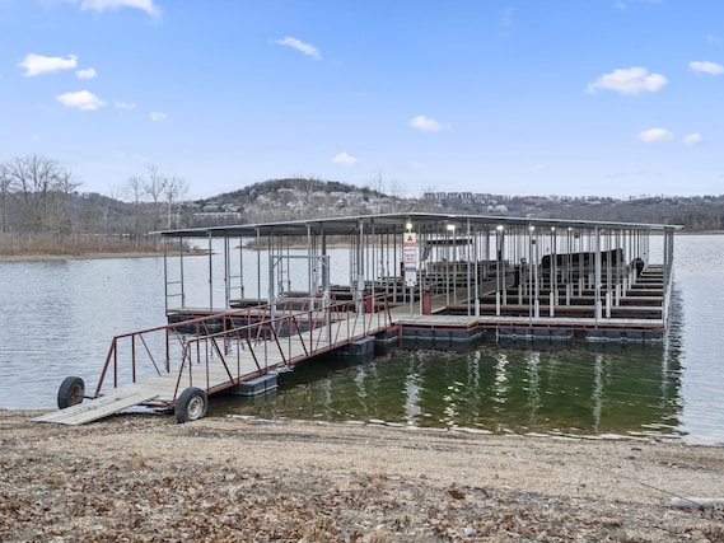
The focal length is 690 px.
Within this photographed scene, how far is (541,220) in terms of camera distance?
2104cm

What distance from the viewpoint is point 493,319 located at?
65.7 ft

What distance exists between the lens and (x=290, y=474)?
7260mm

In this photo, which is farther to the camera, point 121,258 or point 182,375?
point 121,258

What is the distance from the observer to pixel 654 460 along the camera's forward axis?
846cm

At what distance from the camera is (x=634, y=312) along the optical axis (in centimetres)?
2194

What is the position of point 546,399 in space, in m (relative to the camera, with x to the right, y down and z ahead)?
(3.46, 2.41, 12.87)

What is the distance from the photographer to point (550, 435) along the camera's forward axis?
416 inches

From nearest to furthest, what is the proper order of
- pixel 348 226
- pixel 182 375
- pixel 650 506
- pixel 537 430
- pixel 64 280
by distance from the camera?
pixel 650 506 → pixel 537 430 → pixel 182 375 → pixel 348 226 → pixel 64 280

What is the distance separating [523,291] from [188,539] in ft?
76.2

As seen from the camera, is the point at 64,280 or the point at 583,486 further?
the point at 64,280

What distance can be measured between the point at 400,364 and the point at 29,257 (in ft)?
205

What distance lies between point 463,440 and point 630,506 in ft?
11.4

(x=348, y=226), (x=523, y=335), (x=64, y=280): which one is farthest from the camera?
(x=64, y=280)

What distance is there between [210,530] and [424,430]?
221 inches

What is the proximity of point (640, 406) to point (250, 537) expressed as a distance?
9134mm

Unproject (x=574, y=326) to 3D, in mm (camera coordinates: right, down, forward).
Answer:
(5971, 1539, 19252)

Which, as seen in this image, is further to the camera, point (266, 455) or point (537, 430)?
point (537, 430)

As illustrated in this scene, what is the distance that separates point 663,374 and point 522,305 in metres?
7.38

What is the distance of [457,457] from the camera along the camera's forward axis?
27.7 ft

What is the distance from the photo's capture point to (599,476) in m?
7.58

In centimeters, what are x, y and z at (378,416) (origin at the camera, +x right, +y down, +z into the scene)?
(29, 249, 1184)

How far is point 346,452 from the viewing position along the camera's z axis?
28.2 ft
